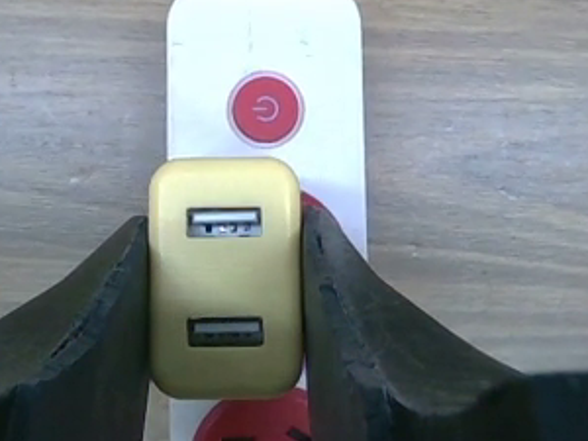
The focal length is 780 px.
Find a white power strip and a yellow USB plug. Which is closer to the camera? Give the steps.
White power strip: at (263, 63), depth ≈ 17.8 cm
Yellow USB plug: at (224, 216), depth ≈ 12.9 cm
Compare the depths: 12.9 < 17.8
Closer to the camera: yellow USB plug
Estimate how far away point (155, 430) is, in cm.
20.1
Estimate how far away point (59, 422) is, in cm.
7.3
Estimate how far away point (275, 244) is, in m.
0.129
